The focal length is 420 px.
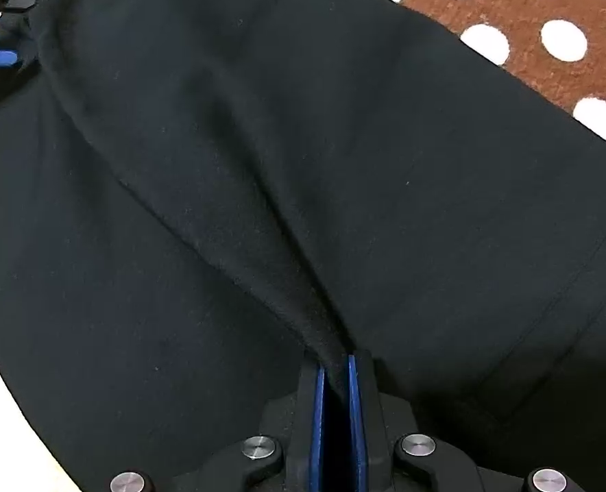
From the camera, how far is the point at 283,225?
153 millimetres

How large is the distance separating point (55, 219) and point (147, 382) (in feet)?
0.299

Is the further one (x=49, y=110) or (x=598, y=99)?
(x=49, y=110)

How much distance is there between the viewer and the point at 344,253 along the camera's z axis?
0.476ft

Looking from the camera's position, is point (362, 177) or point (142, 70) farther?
point (142, 70)

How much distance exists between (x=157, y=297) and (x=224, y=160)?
0.192 ft

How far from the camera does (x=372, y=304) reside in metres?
0.138

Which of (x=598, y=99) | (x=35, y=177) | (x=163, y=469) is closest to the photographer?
(x=163, y=469)

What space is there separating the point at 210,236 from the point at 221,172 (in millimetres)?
27

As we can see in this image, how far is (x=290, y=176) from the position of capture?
0.514 ft

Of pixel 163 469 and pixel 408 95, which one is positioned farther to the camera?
pixel 408 95

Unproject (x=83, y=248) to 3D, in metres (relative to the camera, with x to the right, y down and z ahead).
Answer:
(-0.093, 0.000, 0.162)

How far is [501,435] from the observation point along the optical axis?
0.116 meters

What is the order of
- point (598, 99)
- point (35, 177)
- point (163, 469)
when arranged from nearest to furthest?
point (163, 469) < point (598, 99) < point (35, 177)

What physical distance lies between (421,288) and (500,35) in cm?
13.3

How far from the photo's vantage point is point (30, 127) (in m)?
0.197

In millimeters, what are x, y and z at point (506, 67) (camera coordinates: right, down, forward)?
(91, -82, 164)

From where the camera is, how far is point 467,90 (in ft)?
0.504

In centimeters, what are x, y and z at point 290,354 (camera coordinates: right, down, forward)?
(-0.4, 3.5, 13.3)

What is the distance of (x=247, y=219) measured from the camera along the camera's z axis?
0.496ft

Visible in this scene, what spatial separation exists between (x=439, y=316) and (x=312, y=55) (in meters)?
0.121

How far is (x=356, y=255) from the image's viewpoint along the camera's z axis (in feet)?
0.473

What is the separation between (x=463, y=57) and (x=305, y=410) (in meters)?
0.153
